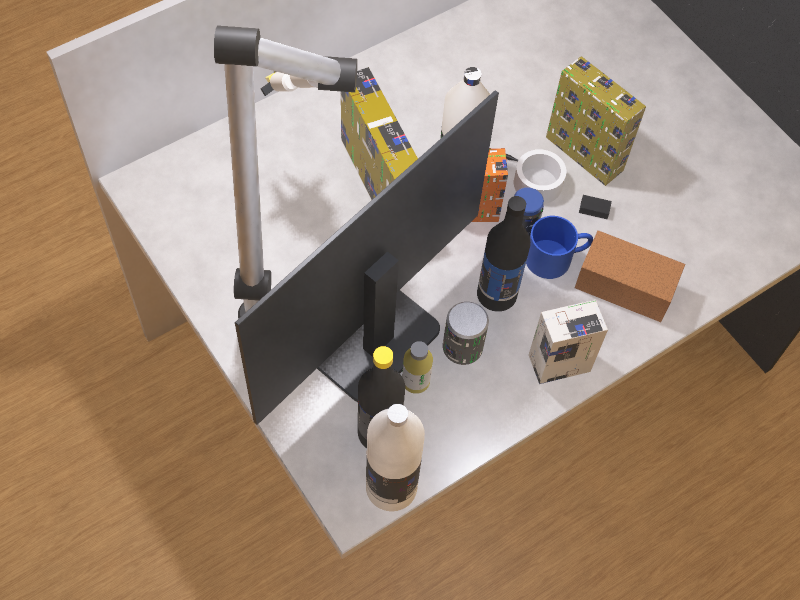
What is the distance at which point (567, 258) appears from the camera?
210.8 cm

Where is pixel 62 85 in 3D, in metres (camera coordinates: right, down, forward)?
(-0.586, -0.373, 1.982)

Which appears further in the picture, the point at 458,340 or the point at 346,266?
the point at 458,340

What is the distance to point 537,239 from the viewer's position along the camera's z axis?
86.00 inches

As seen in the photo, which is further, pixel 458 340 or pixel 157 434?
pixel 157 434

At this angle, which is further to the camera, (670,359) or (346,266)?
(670,359)

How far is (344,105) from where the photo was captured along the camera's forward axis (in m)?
2.176

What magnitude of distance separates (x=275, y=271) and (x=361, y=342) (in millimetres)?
224

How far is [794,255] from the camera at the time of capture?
2203 millimetres

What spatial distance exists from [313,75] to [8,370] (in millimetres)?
1428

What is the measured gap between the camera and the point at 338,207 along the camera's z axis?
7.283ft

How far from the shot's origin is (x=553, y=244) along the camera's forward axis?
2.191 metres

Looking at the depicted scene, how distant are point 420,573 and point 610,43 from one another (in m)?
1.241

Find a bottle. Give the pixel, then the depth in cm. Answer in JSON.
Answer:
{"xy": [378, 390], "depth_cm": 179.0}

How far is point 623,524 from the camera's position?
264.5 centimetres

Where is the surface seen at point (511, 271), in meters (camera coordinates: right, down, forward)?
(0.195, -0.050, 1.993)

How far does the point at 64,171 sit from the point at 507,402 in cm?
160.0

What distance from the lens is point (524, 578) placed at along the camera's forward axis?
8.447 ft
